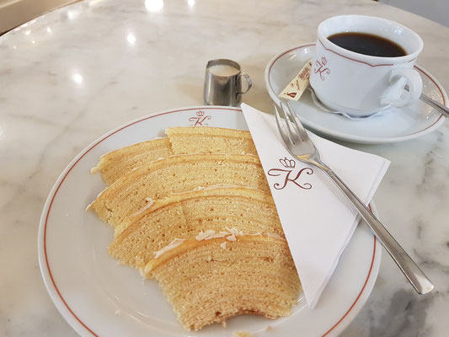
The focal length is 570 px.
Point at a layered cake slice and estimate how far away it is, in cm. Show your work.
Position in the image: (176, 181)
Opposite edges: (88, 206), (259, 161)
Size in pixels = sqrt((259 - 88)**2 + (206 - 161)**2) = 177 px
True size ~ 12.4 cm
Depth = focal length * true size / size in pixels = 570 * 12.4 / 177 = 39.9 cm
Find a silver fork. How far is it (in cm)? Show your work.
Position in the image: (377, 228)
Opposite edges: (273, 105), (430, 291)
Size in pixels = sqrt((430 - 273)**2 + (291 - 105)**2) = 243 px
True size ~ 16.1 cm
Depth = focal length * true size / size in pixels = 570 * 16.1 / 243 = 37.8 cm
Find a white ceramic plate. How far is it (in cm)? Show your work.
Position in the image: (346, 126)
Opposite edges: (265, 81), (435, 128)
Size in pixels = sqrt((435 - 265)**2 + (128 - 81)**2) = 176 px
True size ~ 14.7 cm
Depth = focal length * true size / size in pixels = 570 * 14.7 / 176 = 47.6 cm
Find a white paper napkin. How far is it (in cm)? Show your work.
Position in the image: (314, 198)
Opposite edges: (272, 115), (316, 302)
Size in pixels = sqrt((316 - 272)**2 + (302 - 115)**2) = 192 px
True size ~ 13.0 cm
Depth = focal length * true size / size in pixels = 570 * 13.0 / 192 = 38.6 cm
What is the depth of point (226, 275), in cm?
35.6
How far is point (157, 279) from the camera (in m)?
0.36
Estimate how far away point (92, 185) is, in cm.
40.3
